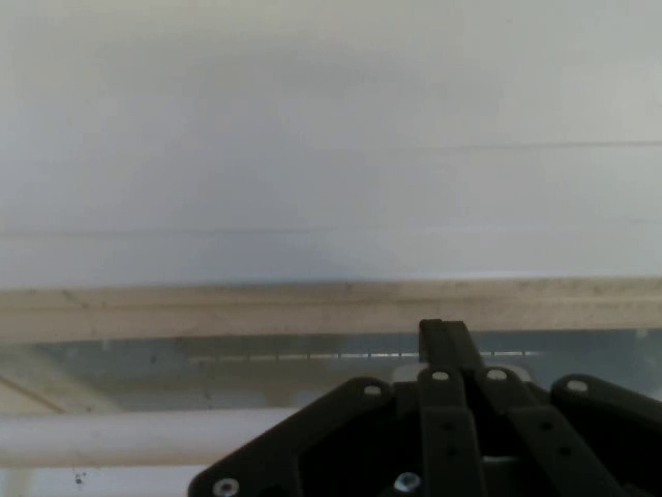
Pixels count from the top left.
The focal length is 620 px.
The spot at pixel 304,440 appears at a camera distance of twelve centimetres.
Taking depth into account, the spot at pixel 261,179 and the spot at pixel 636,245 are fourteen centimetres apart.
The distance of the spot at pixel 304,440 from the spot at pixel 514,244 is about fourteen centimetres.
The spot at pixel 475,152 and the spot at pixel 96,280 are fifteen centimetres apart.
